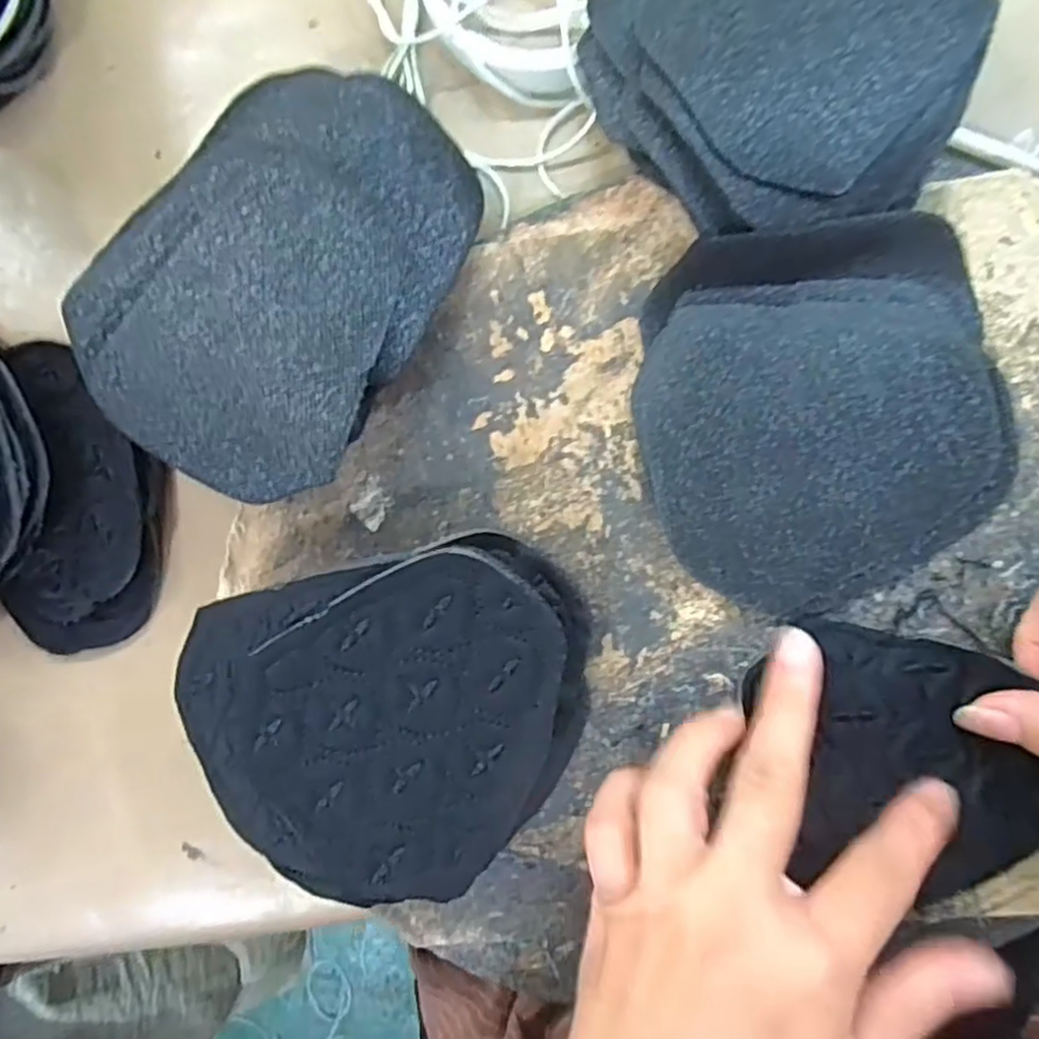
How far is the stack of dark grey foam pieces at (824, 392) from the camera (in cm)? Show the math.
Edge pixels: (821, 225), (821, 614)
Physical size ~ 12.8 cm
Apparent size = 614 - 225 = 389 px
Focal length ~ 720 px
Distance = focal length * physical size / apparent size = 720 * 12.8 / 389 = 23.7 cm
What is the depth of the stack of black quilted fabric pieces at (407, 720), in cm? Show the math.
Edge pixels: (177, 709), (588, 709)
Physical size ~ 13.9 cm
Apparent size = 588 - 177 = 411 px
Distance = focal length * physical size / apparent size = 720 * 13.9 / 411 = 24.4 cm
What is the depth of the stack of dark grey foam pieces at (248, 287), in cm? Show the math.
Edge pixels: (398, 86), (152, 454)
Physical size ~ 15.1 cm
Apparent size = sqrt((398 - 152)**2 + (454 - 86)**2) = 443 px
Distance = focal length * physical size / apparent size = 720 * 15.1 / 443 = 24.5 cm
